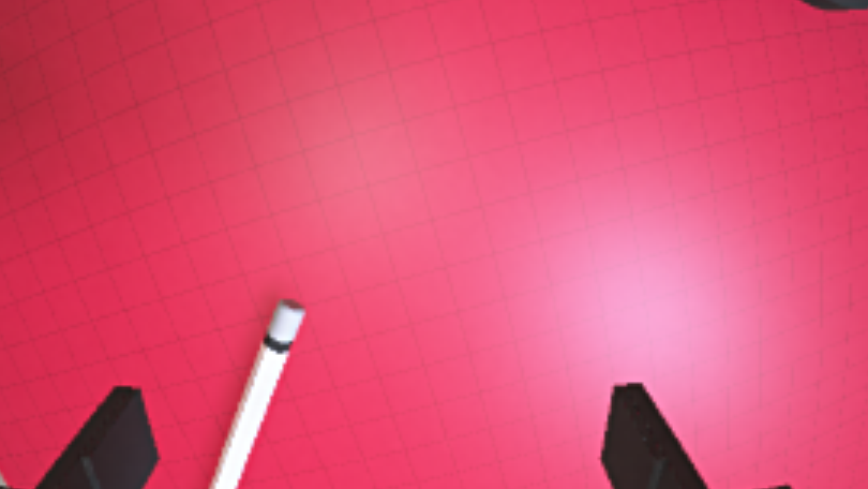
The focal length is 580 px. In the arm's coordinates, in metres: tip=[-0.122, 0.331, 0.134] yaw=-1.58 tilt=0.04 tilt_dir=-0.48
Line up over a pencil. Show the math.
Pencil: pixel (252, 410)
Going straight down, the gripper lands at: (384, 280)
Error right in the image ≈ -0.055 m
Error up in the image ≈ -0.051 m
Image right, in the arm's axes = (cos(yaw), sin(yaw)) = (cos(-1.58), sin(-1.58)) = (-0.009, -1.000)
Image up, in the arm's axes = (-sin(yaw), cos(yaw)) = (1.000, -0.009)
Move = error right × image right + error up × image up = -0.055 × (-0.009, -1.000) + (-0.051) × (1.000, -0.009) = (-0.051, 0.055) m
Goal = tip + move = (-0.122, 0.331) + (-0.051, 0.055) = (-0.173, 0.386) m
Distance to move = √((-0.051)² + 0.055²) = 0.075 m
Already lined up (within 0.02 m)? 0.075 ≥ 0.02, so no
